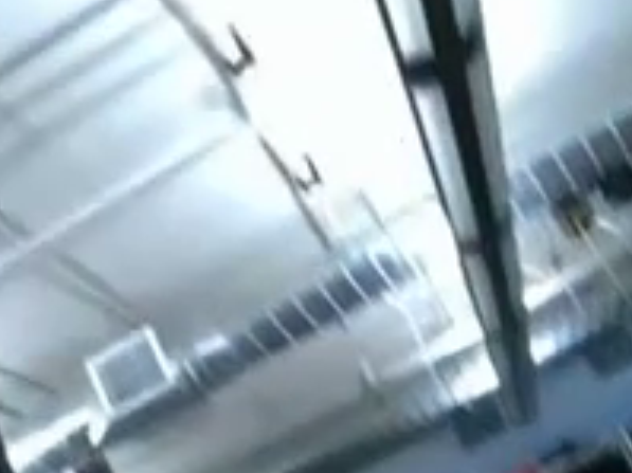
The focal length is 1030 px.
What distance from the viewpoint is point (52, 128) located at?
3071 millimetres

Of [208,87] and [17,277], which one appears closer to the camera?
[208,87]

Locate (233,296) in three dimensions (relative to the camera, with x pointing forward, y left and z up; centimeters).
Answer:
(410.6, 33.1, -24.3)

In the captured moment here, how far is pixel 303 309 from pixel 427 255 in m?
0.553

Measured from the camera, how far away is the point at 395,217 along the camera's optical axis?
4136 mm

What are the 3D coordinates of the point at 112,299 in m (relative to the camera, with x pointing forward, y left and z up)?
(3.806, 0.754, -0.236)

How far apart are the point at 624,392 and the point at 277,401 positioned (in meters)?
1.564

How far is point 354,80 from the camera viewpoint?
3.448 metres

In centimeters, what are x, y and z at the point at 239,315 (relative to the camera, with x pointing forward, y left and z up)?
(420.3, 31.4, -32.6)

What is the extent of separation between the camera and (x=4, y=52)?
2.783 meters

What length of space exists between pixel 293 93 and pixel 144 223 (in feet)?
2.240

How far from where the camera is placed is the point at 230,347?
4310mm

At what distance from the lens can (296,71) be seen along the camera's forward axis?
3.309 m

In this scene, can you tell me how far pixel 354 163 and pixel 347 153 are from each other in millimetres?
60

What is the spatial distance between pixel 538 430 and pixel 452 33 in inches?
121.88

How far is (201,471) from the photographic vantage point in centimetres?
499.3

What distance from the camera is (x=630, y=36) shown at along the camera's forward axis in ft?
12.348

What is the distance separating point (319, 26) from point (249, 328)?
1.526 m

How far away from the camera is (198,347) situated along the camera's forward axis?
167.92 inches
